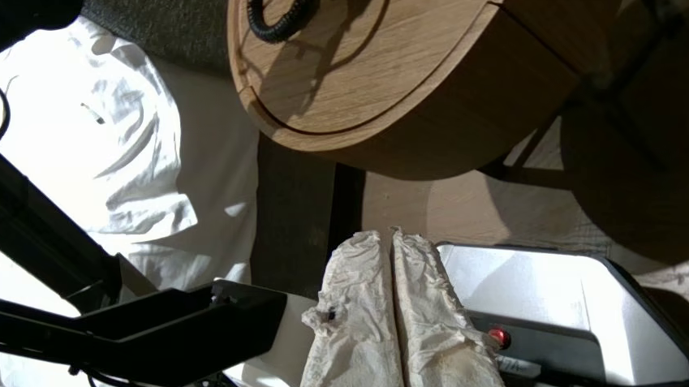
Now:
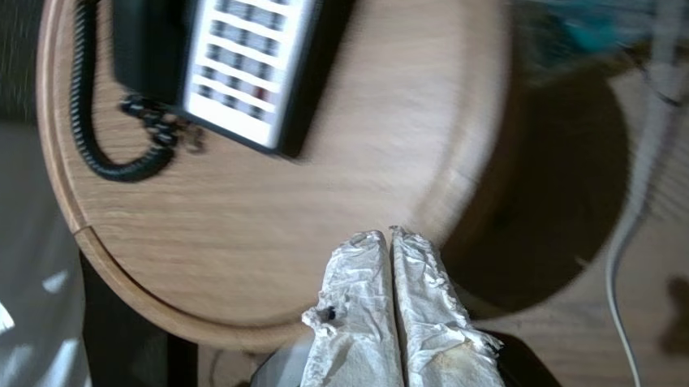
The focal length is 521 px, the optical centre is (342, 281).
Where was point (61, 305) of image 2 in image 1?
[236, 229]
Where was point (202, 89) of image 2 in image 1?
out of view
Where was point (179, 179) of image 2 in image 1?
[315, 14]
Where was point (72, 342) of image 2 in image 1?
[241, 263]
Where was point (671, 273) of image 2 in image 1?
out of view
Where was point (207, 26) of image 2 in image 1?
out of view
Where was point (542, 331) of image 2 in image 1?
out of view
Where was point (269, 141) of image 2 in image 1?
out of view
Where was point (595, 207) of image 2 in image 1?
out of view
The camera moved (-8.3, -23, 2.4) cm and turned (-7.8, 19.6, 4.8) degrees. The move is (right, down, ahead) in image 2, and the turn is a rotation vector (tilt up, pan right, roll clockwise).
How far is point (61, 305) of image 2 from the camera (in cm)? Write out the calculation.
Same point in image 1: (236, 229)
Lens distortion: small
Corrected for the turn = (236, 229) rotated by (7.8, -19.6, -4.8) degrees = (14, 161)
Parallax in y = 161 - 305 = -144 px
Pixels from centre = 161 - 281 = -120 px
Depth = (focal length * move down - pixels from centre * move ahead) / parallax = (521 * (-23) - (-120) * 2.4) / (-144) = (-11983 - (-288)) / (-144) = -11695 / (-144) = 81.2 cm
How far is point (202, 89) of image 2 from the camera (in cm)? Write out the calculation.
Same point in image 1: out of view, so can't triangulate
Depth ≈ 32.3 cm
